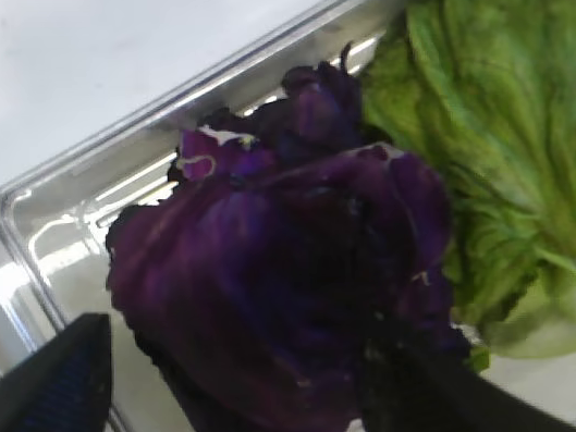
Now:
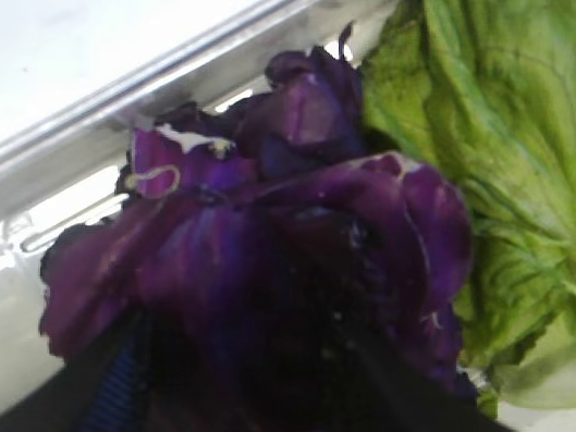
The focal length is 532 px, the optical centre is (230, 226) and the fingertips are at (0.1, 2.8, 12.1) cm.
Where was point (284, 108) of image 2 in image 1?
[295, 110]
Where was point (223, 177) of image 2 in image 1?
[249, 165]
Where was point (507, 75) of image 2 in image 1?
[478, 80]
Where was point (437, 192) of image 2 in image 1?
[419, 173]
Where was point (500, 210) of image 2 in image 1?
[479, 190]
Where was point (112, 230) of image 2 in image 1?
[161, 206]
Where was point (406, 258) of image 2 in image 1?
[397, 227]
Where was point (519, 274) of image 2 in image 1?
[495, 241]
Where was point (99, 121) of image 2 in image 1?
[157, 121]
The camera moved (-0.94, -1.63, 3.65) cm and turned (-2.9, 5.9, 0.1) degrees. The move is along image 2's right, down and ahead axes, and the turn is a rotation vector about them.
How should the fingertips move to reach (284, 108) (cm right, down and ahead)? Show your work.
Match in image 1: (295, 110)
Lens distortion: small
With the camera's turn undone = (295, 110) rotated by (2.9, -5.9, -0.1) degrees = (240, 82)
Parallax in x = 240 - 284 = -44 px
Pixels from centre = 240 - 230 = 10 px
Depth = (focal length · move right - pixels from centre · move ahead) / parallax = (532 · (-0.94) - 10 · 3.65) / (-44) = (-500.08 - 36.5) / (-44) = -536.58 / (-44) = 12.2 cm
Right of the camera = (x - centre x) · depth / focal length = (284 - 230) · 12.2 / 532 = 1.2 cm
Down from the camera = (y - centre y) · depth / focal length = (108 - 226) · 12.2 / 532 = -2.7 cm
Offset = (right, down, depth) - fingertips = (1.2, -2.7, 12.2) - (0.1, 2.8, 12.1) = (1.1, -5.5, 0.1) cm
Between the fingers? no
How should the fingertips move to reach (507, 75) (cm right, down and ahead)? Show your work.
Match in image 1: (478, 80)
Lens distortion: small
With the camera's turn undone = (478, 80) rotated by (2.9, -5.9, -0.1) degrees = (417, 57)
Parallax in x = 417 - 507 = -90 px
Pixels from centre = 417 - 230 = 187 px
Depth = (focal length · move right - pixels from centre · move ahead) / parallax = (532 · (-0.94) - 187 · 3.65) / (-90) = (-500.08 - 682.55) / (-90) = -1182.63 / (-90) = 13.1 cm
Right of the camera = (x - centre x) · depth / focal length = (507 - 230) · 13.1 / 532 = 6.8 cm
Down from the camera = (y - centre y) · depth / focal length = (75 - 226) · 13.1 / 532 = -3.7 cm
Offset = (right, down, depth) - fingertips = (6.8, -3.7, 13.1) - (0.1, 2.8, 12.1) = (6.7, -6.5, 1.0) cm
Between the fingers? no
